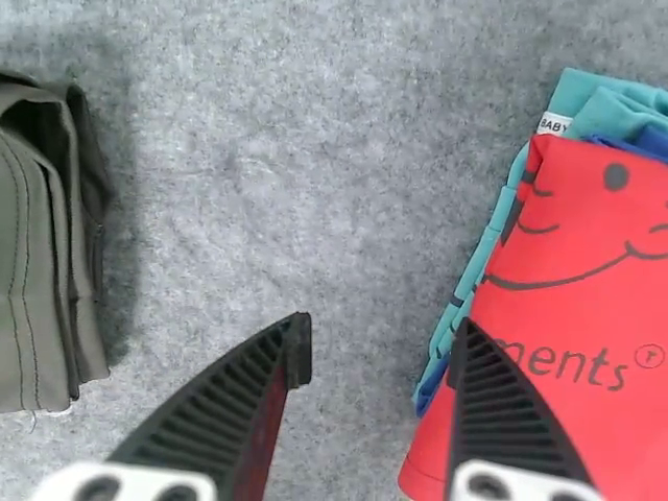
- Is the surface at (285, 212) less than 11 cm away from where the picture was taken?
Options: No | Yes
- No
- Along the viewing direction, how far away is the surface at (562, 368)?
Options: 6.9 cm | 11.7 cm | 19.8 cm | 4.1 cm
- 19.8 cm
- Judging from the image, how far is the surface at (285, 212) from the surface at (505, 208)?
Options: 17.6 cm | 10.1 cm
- 10.1 cm
